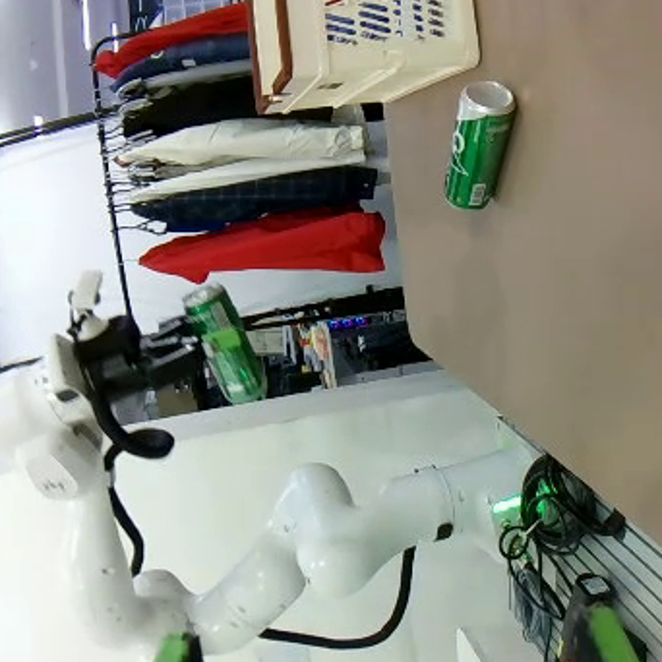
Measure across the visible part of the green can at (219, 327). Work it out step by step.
Actual size: about 13.6 cm
Edge pixels: (200, 287), (253, 399)
Size in pixels = sqrt((253 - 200)^2 + (399 - 287)^2) = 124 px
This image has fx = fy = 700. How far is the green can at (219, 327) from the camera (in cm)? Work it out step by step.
Depth = focal length * actual size / size in pixels = 700 * 13.6 / 124 = 76.8 cm
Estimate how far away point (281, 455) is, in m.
2.142
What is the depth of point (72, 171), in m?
2.448
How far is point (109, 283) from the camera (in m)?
2.594
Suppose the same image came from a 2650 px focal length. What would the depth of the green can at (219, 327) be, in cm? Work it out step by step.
Depth = focal length * actual size / size in pixels = 2650 * 13.6 / 124 = 290.6 cm
